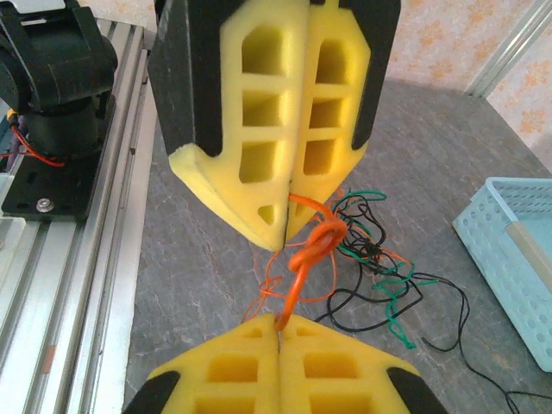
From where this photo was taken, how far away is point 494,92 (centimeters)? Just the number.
75.3
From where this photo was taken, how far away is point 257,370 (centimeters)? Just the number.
6.6
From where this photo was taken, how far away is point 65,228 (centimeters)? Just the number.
31.5
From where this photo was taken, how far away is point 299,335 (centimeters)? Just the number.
7.8
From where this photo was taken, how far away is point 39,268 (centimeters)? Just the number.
28.5
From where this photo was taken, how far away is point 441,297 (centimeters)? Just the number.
37.7
